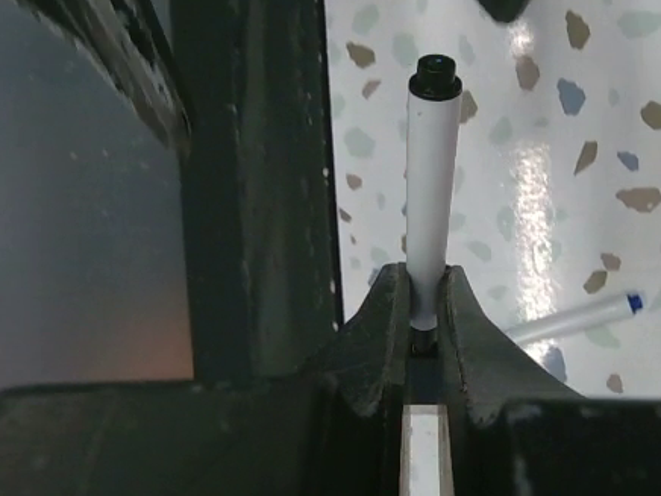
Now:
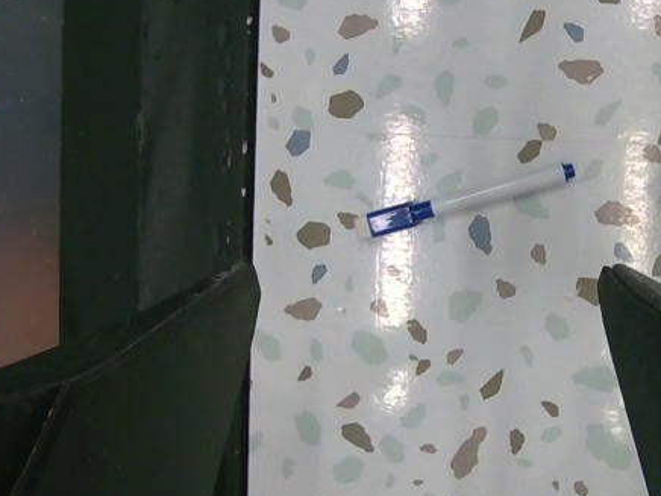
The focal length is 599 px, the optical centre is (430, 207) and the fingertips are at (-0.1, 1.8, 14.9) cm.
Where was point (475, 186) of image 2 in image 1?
[545, 318]
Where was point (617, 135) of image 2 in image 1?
out of view
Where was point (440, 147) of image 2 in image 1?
[507, 281]
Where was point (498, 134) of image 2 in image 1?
[561, 266]
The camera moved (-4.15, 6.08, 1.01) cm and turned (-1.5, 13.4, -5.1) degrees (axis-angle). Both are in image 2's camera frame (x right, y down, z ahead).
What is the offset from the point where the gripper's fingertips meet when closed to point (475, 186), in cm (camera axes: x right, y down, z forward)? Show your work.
Match in image 1: (545, 318)
Lens distortion: small
Without the rotation = (545, 318) rotated by (1.5, -13.4, 5.1) degrees = (394, 304)
Parallax in y = 304 − 186 = 118 px
Pixels from centre = 304 − 207 = 97 px
Depth = (focal length × move down − pixels from centre × move ahead) / parallax = (599 × 6.08 − 97 × 1.01) / 118 = (3641.92 − 97.97) / 118 = 3543.95 / 118 = 30.0 cm
Right of the camera = (x − centre x) × depth / focal length = (475 − 430) × 30.0 / 599 = 2.3 cm
Down from the camera = (y − centre y) × depth / focal length = (186 − 207) × 30.0 / 599 = -1.1 cm
Offset = (right, down, depth) − fingertips = (2.3, -1.1, 30.0) − (-0.1, 1.8, 14.9) = (2.4, -2.9, 15.1) cm
Would closing now pinch that exact spot? no
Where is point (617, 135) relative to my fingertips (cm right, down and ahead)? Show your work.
Match in image 1: out of view, so can't triangulate
Depth ≈ 28.8 cm
Right of the camera = (x − centre x) × depth / focal length = (617 − 430) × 28.8 / 599 = 9.0 cm
Down from the camera = (y − centre y) × depth / focal length = (135 − 207) × 28.8 / 599 = -3.5 cm
Offset = (right, down, depth) − fingertips = (9.0, -3.5, 28.8) − (-0.1, 1.8, 14.9) = (9.1, -5.3, 13.9) cm
Would closing now pinch that exact spot? no
